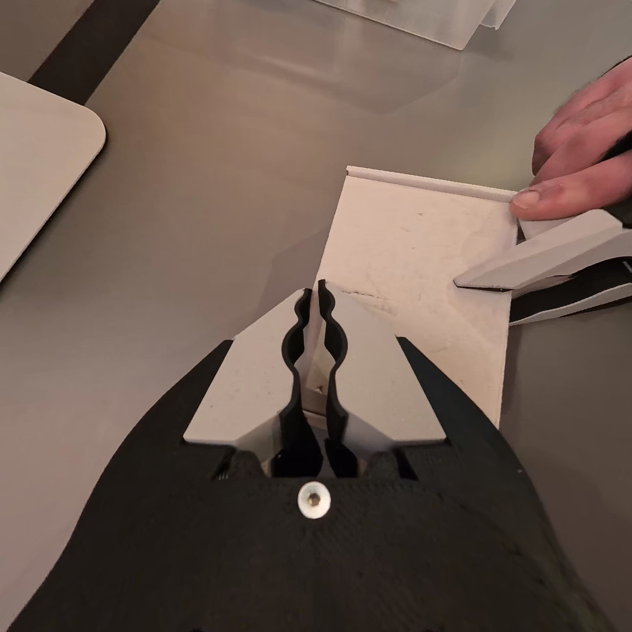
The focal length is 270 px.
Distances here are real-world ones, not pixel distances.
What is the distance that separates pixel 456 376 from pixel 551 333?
5.91 inches

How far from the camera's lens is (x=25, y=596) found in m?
0.145

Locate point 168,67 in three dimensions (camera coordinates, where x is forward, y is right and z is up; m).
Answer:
(0.234, -0.130, 0.219)

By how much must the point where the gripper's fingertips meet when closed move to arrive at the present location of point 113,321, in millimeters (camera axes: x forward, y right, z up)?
(31, -139, -19)

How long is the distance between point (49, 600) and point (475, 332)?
0.541 ft

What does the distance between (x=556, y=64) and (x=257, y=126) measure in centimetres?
34.5

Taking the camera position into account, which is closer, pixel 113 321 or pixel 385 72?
pixel 113 321

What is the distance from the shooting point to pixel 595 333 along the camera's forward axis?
225 millimetres

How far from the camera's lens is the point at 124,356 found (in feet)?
0.585

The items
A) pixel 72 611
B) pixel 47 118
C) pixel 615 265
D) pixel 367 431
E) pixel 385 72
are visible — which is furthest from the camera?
pixel 385 72

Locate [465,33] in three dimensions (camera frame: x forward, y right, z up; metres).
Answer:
(0.267, 0.150, 0.284)

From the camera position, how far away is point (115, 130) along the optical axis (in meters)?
0.214

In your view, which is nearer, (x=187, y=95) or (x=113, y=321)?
(x=113, y=321)

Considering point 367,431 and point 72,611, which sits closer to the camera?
point 72,611

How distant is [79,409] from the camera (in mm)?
168

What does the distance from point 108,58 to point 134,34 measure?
3.5 cm

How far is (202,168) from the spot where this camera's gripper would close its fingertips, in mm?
155

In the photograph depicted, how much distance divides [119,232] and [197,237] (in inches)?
2.20

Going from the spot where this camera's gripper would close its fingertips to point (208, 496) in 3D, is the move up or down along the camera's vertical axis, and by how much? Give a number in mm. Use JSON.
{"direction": "down", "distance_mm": 49}

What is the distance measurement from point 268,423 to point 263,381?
1.5 centimetres

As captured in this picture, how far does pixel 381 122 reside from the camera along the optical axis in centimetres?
24.9

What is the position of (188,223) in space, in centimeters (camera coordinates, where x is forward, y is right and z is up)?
(20.5, -9.8, 7.1)

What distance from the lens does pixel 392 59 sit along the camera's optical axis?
10.56 inches

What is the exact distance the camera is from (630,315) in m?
0.233

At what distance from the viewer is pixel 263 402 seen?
0.072 m

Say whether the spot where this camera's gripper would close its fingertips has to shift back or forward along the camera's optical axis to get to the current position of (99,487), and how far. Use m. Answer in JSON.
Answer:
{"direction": "back", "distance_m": 0.097}

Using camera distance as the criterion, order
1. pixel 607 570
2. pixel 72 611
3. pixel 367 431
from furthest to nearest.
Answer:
1. pixel 607 570
2. pixel 367 431
3. pixel 72 611
